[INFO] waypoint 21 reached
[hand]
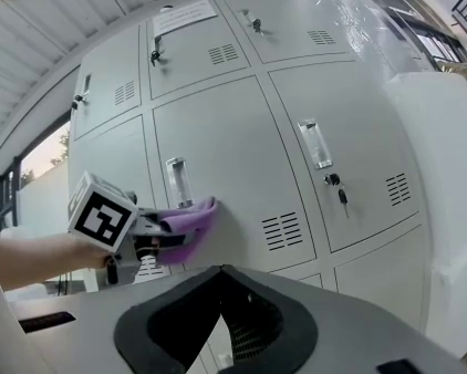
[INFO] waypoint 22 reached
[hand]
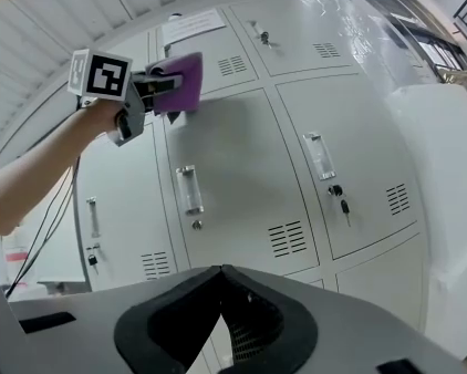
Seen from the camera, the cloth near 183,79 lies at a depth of 11 inches.
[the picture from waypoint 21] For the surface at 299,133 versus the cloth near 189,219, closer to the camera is the cloth near 189,219.
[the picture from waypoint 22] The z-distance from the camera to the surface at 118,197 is 14 inches.
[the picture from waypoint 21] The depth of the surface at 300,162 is 13 inches.
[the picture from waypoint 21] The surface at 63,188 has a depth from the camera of 45 inches.
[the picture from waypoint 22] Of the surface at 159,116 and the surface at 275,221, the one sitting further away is the surface at 159,116.
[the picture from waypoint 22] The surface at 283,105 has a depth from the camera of 14 inches.
